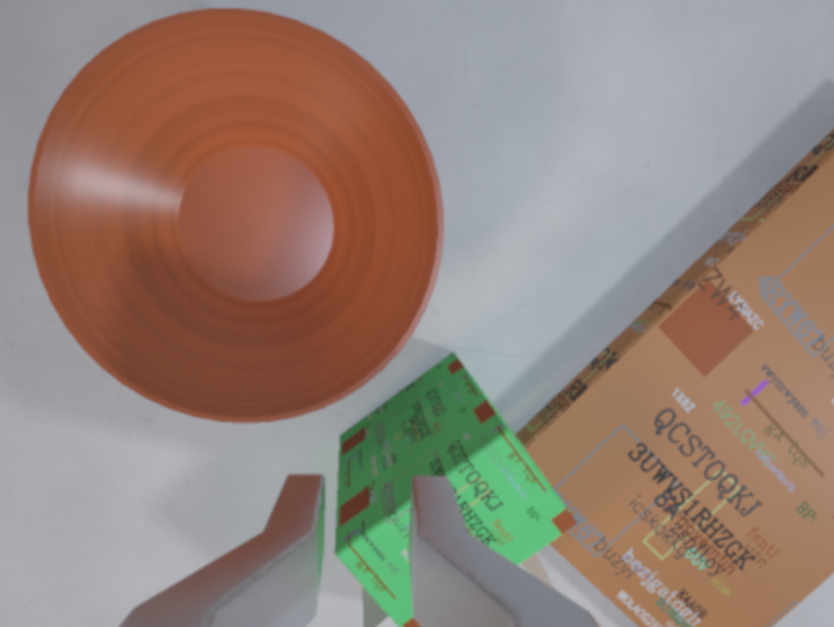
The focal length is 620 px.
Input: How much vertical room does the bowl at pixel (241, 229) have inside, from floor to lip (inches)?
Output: 1.5 inches
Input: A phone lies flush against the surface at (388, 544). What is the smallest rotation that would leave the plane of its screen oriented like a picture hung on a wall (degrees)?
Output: 90 degrees
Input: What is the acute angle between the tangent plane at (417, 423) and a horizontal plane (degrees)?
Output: 90 degrees
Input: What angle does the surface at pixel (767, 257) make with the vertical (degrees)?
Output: 90 degrees
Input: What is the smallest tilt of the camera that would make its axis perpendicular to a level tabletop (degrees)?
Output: 12 degrees
